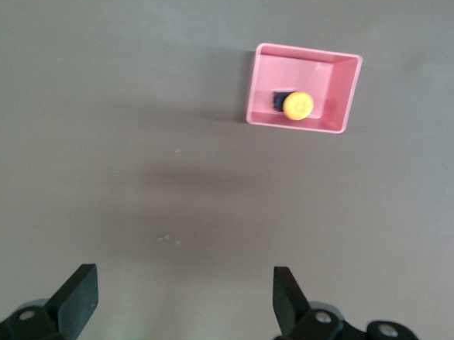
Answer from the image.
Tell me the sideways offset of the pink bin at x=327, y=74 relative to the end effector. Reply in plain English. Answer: Close to 0.205 metres right.
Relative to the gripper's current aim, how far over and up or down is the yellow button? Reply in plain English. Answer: You'd go 0.137 metres right and 0.112 metres up.
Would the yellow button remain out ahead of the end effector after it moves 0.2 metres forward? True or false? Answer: true
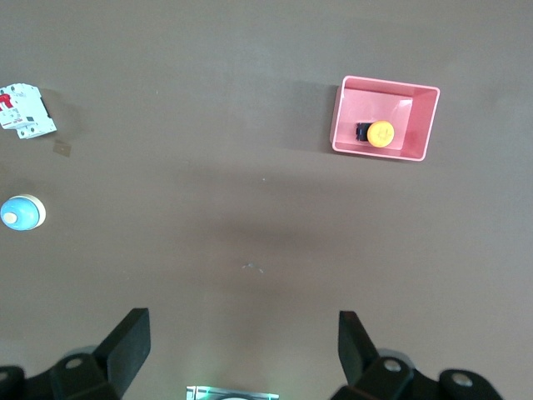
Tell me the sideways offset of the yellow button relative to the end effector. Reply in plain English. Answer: Close to 0.178 metres right.
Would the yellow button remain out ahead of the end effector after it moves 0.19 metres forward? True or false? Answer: true
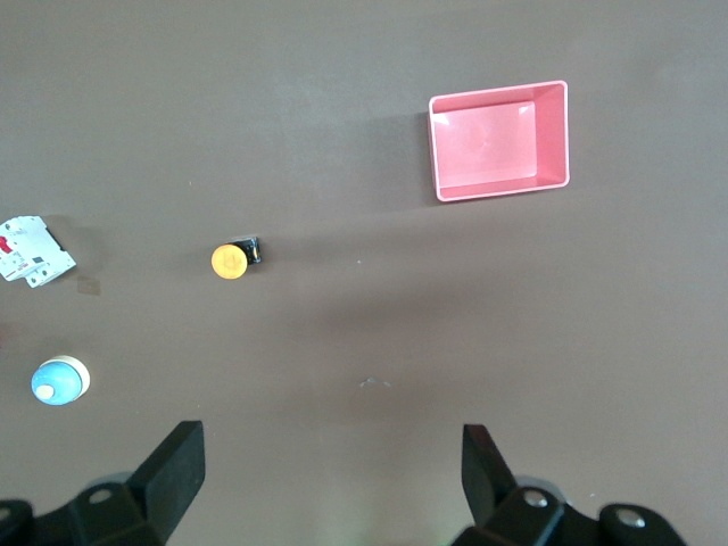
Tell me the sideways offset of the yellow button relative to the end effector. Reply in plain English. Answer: Close to 0.138 metres left.
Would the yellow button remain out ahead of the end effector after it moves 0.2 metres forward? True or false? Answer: true
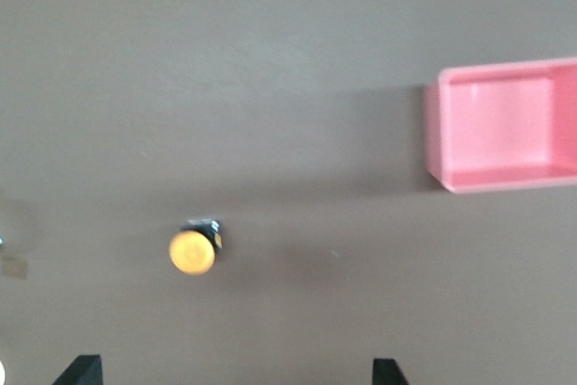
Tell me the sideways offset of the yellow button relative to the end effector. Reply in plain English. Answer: Close to 0.060 metres left.
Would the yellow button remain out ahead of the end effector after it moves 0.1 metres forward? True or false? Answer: true
